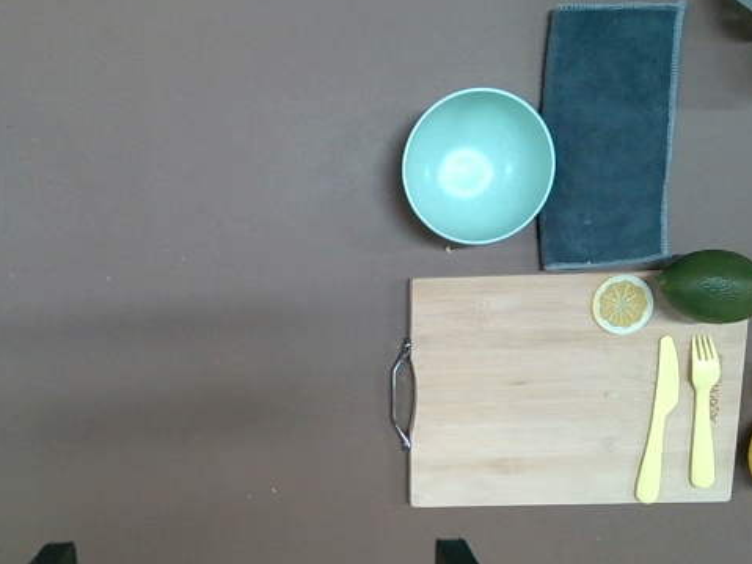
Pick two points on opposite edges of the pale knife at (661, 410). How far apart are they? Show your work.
Actual span: about 16.6 cm
Edges: (647, 503), (673, 343)
Span in the image = sqrt((673 - 647)^2 + (503 - 343)^2) = 162 px
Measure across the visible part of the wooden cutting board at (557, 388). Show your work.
Actual span: about 32.3 cm
Edges: (414, 391), (739, 385)
Span in the image = sqrt((739 - 414)^2 + (391 - 385)^2) = 325 px
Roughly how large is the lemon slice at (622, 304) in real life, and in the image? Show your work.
Actual span: about 5.7 cm
Edges: (592, 304), (652, 304)
Span in the image = 652 - 592 = 60 px
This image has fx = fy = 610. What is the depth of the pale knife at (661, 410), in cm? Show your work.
Depth = focal length * actual span / span in the image = 610 * 16.6 / 162 = 62.5 cm
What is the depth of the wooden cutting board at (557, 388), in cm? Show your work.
Depth = focal length * actual span / span in the image = 610 * 32.3 / 325 = 60.6 cm
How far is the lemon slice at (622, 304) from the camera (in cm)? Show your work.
Depth = focal length * actual span / span in the image = 610 * 5.7 / 60 = 58.0 cm
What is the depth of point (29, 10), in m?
0.57
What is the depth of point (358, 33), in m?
0.56
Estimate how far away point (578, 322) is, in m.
0.59
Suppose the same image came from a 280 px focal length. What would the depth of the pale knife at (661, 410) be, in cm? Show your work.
Depth = focal length * actual span / span in the image = 280 * 16.6 / 162 = 28.7 cm
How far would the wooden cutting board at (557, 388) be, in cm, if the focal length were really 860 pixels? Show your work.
Depth = focal length * actual span / span in the image = 860 * 32.3 / 325 = 85.5 cm
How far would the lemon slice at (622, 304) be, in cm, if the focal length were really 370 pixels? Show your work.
Depth = focal length * actual span / span in the image = 370 * 5.7 / 60 = 35.1 cm
